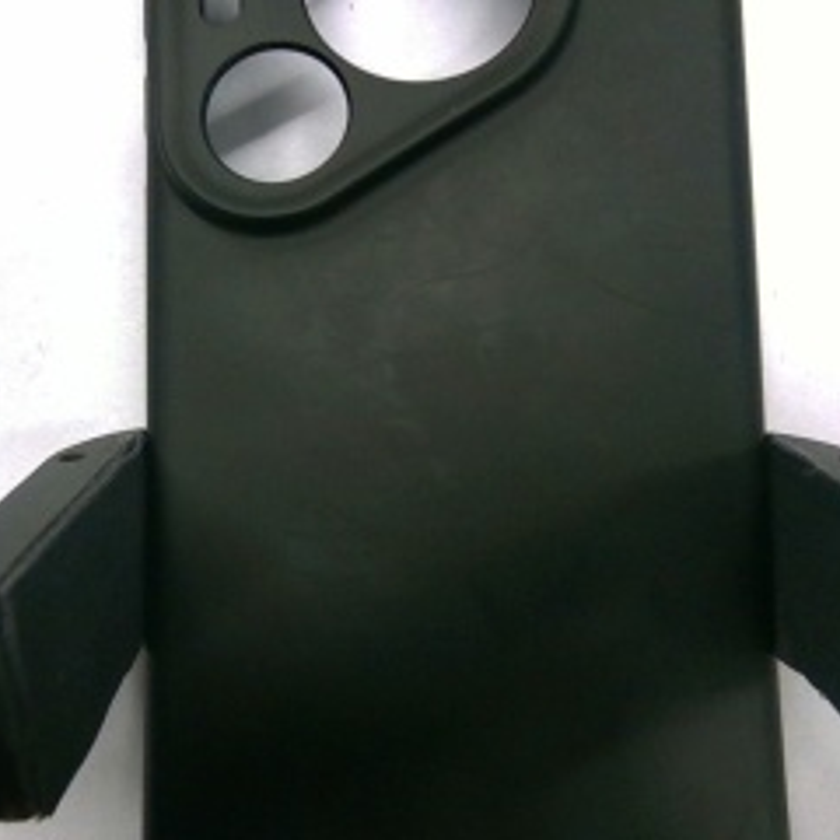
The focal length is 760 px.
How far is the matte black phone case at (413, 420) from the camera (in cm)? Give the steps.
True span ≈ 7.2 cm
Endpoints: (152, 420), (761, 420)
Span in the image = 761 - 152 = 609 px
Depth = focal length * true span / span in the image = 760 * 7.2 / 609 = 9.0 cm
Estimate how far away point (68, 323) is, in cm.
11.6
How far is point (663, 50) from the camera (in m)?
0.092
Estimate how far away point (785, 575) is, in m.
0.086
